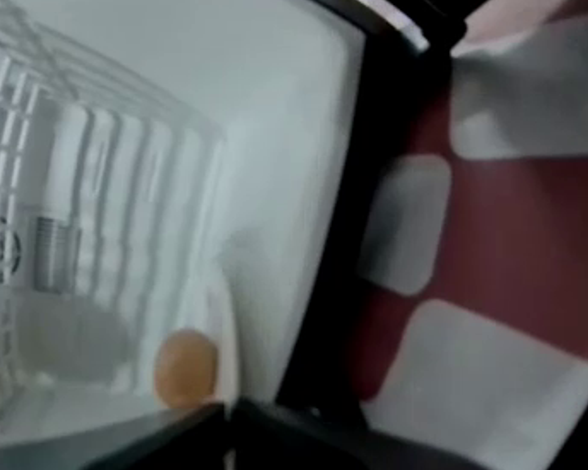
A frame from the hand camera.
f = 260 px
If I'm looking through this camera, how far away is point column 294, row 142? 14.9 cm
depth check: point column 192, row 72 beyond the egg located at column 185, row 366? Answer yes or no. Yes
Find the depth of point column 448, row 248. 11.5 cm
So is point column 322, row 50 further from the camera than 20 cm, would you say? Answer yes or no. No
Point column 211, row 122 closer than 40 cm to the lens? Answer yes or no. Yes
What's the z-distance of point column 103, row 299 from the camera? 23.4 cm
